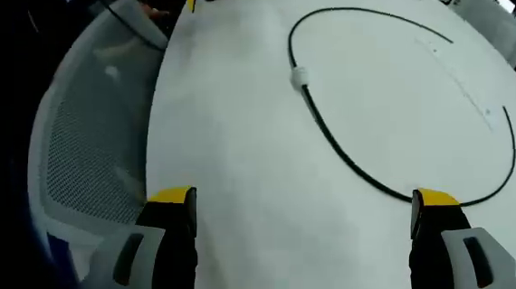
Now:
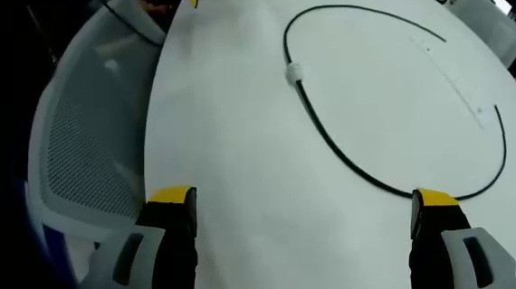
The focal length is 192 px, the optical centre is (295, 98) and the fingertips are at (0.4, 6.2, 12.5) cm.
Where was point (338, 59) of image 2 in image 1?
[343, 62]
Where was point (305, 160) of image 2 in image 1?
[311, 164]
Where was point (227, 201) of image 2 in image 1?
[231, 204]
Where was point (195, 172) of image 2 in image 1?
[198, 176]
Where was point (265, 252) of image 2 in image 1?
[269, 254]
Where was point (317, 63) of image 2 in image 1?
[322, 66]
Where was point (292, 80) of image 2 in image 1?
[298, 84]
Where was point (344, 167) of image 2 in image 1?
[350, 172]
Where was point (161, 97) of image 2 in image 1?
[163, 103]
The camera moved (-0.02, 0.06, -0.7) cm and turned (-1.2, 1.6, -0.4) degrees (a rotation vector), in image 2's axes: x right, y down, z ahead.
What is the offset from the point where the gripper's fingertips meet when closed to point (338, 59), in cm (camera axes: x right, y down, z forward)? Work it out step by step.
Same point in image 1: (343, 62)
Lens distortion: small
Without the rotation = (343, 62) rotated by (1.2, -1.6, 0.4) degrees = (338, 58)
Shift in y = 58 - 59 = -1 px, too small to triangulate
Estimated depth ≈ 32.6 cm
Right of the camera ≈ 7.4 cm
Down from the camera ≈ -7.0 cm
From the fingertips = (right, down, depth) - fingertips = (7.4, -7.0, 32.6) - (0.4, 6.2, 12.5) = (7.0, -13.2, 20.1) cm
Between the fingers? no
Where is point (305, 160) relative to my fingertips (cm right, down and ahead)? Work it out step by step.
Same point in image 1: (311, 164)
Lens distortion: small
Without the rotation = (311, 164) rotated by (1.2, -1.6, 0.4) degrees = (305, 160)
Shift in x = 305 - 305 = 0 px, too small to triangulate
Estimated depth ≈ 21.2 cm
Right of the camera ≈ 1.1 cm
Down from the camera ≈ 7.1 cm
From the fingertips = (right, down, depth) - fingertips = (1.1, 7.1, 21.2) - (0.4, 6.2, 12.5) = (0.7, 0.9, 8.7) cm
Between the fingers? no
